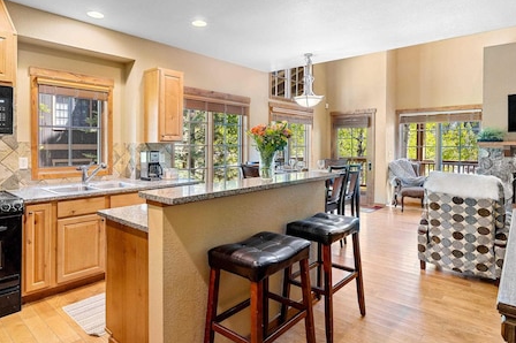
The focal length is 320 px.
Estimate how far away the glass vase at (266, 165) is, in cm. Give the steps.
Endpoints: (267, 152), (266, 179)
Real size ≈ 22.2 cm
Size in the image = √((267 - 266)² + (179 - 152)²) = 27 px
Depth = focal length · real size / size in the image = 320 · 22.2 / 27 = 263.1 cm
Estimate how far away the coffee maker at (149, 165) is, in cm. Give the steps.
Endpoints: (151, 149), (151, 180)
Real size ≈ 38.7 cm
Size in the image = 180 - 149 = 31 px
Depth = focal length · real size / size in the image = 320 · 38.7 / 31 = 399.5 cm
